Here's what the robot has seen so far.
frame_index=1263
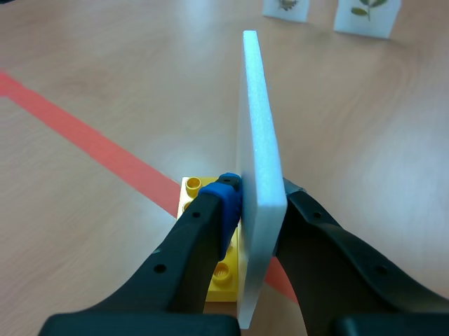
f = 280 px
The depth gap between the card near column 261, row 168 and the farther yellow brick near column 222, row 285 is 5.3 cm.
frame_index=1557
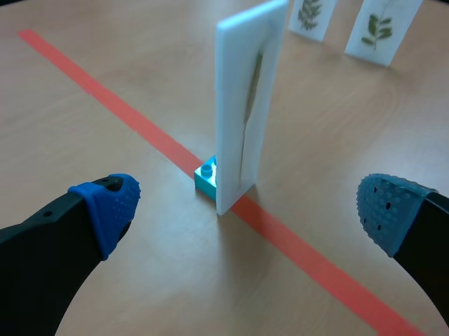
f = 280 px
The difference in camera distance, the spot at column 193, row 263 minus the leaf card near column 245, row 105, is 4.1 cm.
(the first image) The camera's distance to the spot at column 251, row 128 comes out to 8.4 cm.
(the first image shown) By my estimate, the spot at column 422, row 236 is 15.8 cm from the camera.
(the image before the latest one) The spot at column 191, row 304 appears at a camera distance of 7.5 cm.
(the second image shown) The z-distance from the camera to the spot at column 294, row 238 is 21.2 cm.
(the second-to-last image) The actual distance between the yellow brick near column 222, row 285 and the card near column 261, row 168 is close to 7.7 cm.
